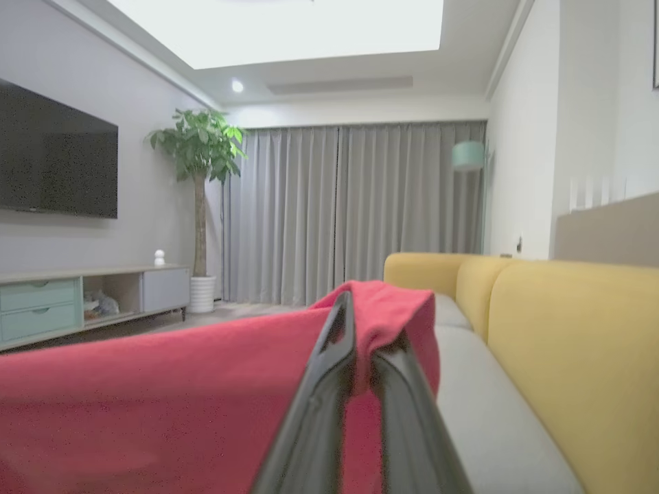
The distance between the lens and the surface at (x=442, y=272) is 9 feet.
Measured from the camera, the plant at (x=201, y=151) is 11 feet away.
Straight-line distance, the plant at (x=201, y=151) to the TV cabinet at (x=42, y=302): 6 feet.
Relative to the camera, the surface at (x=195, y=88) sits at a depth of 12 feet.
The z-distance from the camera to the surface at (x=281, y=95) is 13 feet.
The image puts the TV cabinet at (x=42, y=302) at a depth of 6 feet.
